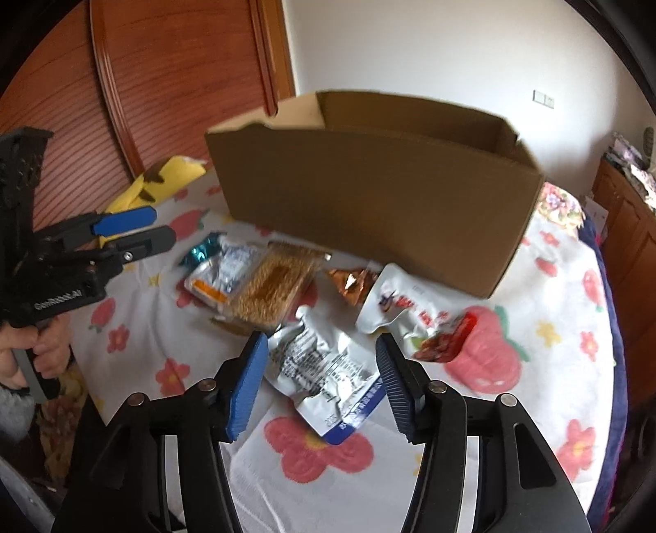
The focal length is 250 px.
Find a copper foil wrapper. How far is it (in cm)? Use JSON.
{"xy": [354, 285], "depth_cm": 18.7}
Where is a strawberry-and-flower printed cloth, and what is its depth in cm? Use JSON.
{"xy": [151, 339], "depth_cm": 18.9}
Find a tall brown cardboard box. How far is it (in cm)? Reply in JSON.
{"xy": [431, 187], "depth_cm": 14.8}
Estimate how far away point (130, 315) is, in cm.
21.0
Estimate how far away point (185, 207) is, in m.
0.352
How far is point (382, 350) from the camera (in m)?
0.107
